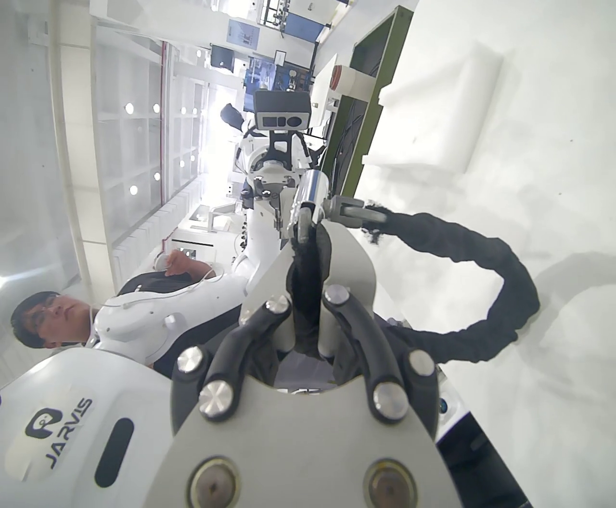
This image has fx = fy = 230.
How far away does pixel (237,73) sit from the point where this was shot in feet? 16.7 feet.
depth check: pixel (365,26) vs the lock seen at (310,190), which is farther Pixel (365,26).
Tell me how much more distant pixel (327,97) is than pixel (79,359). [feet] 5.9 feet.
